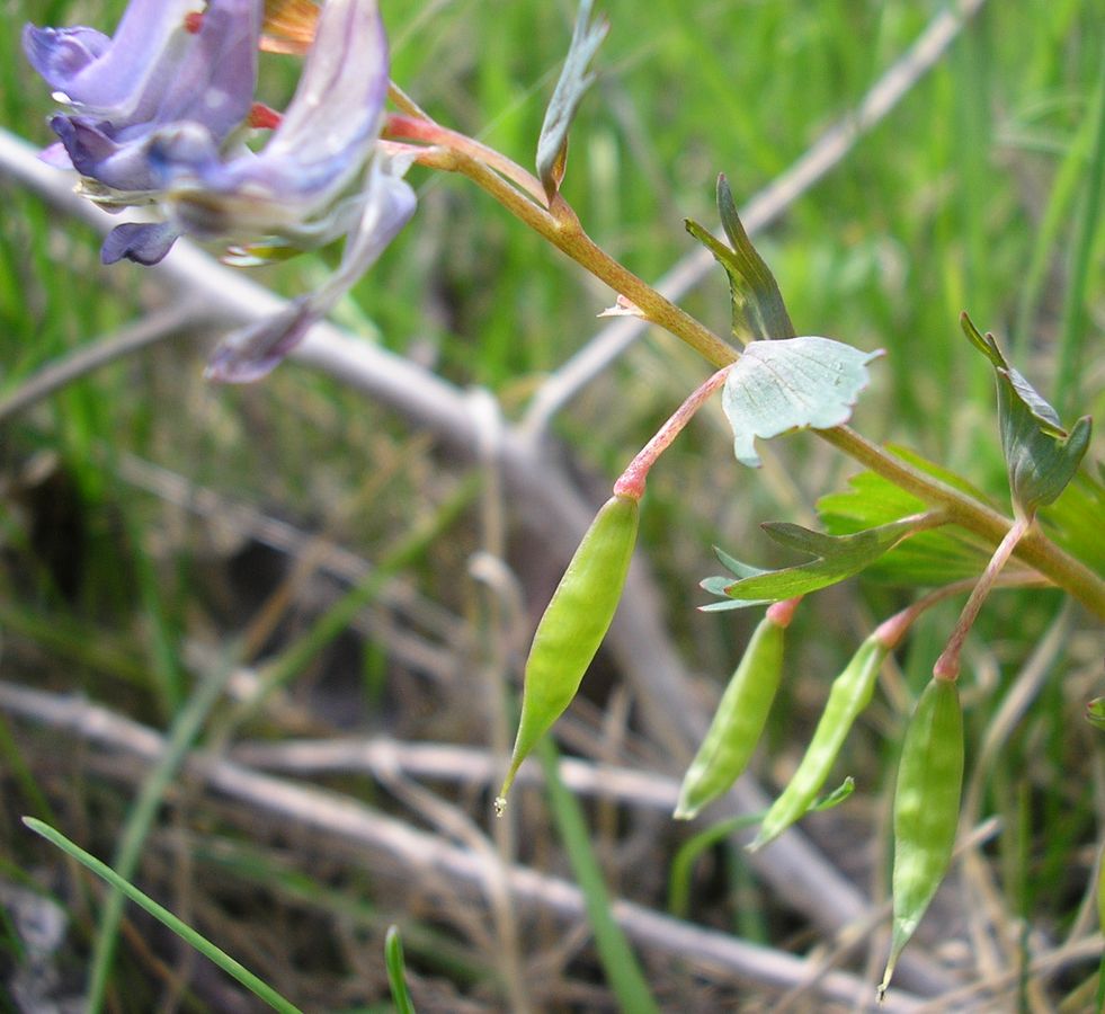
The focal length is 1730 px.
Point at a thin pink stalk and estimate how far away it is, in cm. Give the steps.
Pixel: (977, 601)
Opposite edges: (937, 678), (1022, 517)
Size in the image = √((1022 - 937)² + (678 - 517)²) = 182 px
True size ≈ 1.2 cm
Depth = focal length · true size / size in the image = 1730 · 1.2 / 182 = 11.4 cm
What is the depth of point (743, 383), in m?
0.104
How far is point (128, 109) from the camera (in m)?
0.101
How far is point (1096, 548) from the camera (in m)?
0.127
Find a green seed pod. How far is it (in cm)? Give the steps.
Pixel: (926, 808)
Opposite edges: (881, 995), (946, 679)
Size in the image = √((946 - 881)² + (995 - 679)²) = 323 px
True size ≈ 2.1 cm
Depth = focal length · true size / size in the image = 1730 · 2.1 / 323 = 11.2 cm
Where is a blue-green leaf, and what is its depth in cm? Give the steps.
Pixel: (1030, 433)
Opposite edges: (964, 313), (1057, 496)
Size in the image = √((1057 - 964)² + (496 - 313)²) = 205 px
True size ≈ 1.3 cm
Depth = focal length · true size / size in the image = 1730 · 1.3 / 205 = 11.0 cm
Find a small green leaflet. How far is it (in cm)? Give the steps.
Pixel: (819, 569)
Opposite edges: (704, 607), (941, 517)
Size in the image = √((941 - 704)² + (607 - 517)²) = 254 px
True size ≈ 1.6 cm
Depth = focal length · true size / size in the image = 1730 · 1.6 / 254 = 10.9 cm
